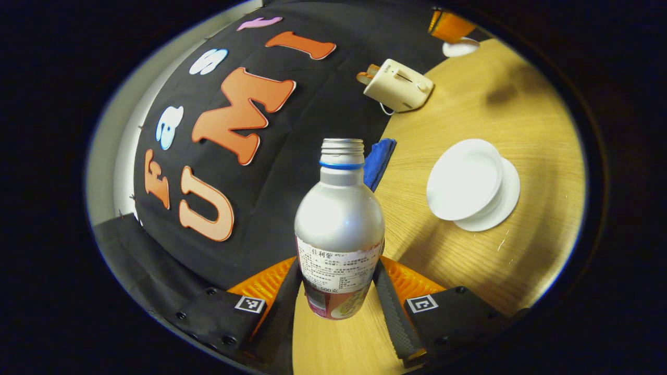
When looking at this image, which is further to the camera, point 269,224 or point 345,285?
point 269,224

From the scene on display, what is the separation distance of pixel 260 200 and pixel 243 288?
0.49 meters

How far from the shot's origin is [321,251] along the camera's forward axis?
8.6 centimetres

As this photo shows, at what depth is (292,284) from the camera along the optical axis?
0.320 ft

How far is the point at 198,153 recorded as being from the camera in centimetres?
45.5

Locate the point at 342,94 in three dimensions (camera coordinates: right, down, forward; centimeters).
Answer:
(3.5, -38.1, 48.3)

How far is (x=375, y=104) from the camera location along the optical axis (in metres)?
0.52

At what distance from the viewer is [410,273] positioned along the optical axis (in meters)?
0.10

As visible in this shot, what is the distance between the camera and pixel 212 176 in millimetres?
485

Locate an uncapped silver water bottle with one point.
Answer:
[340,224]

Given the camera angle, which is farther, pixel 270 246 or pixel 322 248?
pixel 270 246

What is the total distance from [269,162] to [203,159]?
274 millimetres

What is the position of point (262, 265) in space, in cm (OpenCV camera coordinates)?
(-29.2, 35.3, 59.3)

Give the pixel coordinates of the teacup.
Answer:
(464, 179)

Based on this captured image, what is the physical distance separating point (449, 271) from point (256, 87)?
678 mm

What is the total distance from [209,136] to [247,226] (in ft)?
1.31

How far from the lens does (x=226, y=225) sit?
0.54 metres

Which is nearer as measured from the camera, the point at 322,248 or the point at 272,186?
the point at 322,248

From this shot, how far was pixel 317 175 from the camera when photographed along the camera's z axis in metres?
0.54
